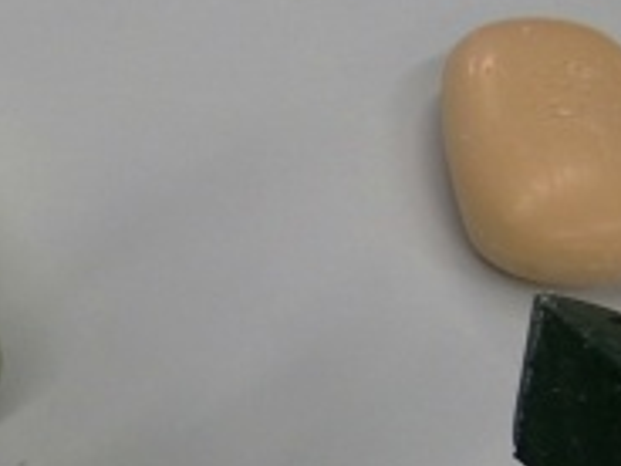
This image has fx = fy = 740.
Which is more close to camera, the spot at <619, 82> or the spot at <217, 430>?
The closer one is the spot at <217, 430>.
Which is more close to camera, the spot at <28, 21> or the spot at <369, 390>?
The closer one is the spot at <369, 390>.
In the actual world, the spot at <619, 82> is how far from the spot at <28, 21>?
Looks like 189 millimeters.
